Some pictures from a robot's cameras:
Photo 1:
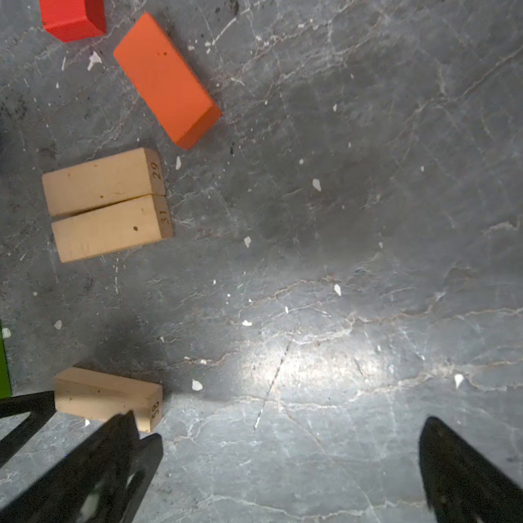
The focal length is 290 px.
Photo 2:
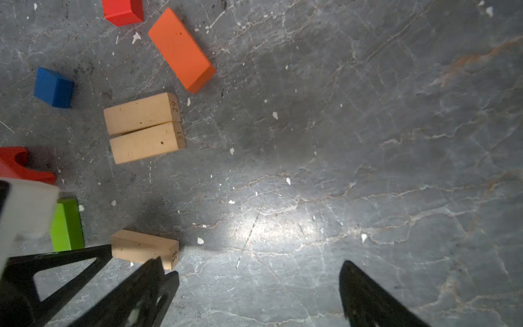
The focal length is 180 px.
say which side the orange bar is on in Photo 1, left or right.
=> left
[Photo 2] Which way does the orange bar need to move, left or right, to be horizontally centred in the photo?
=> right
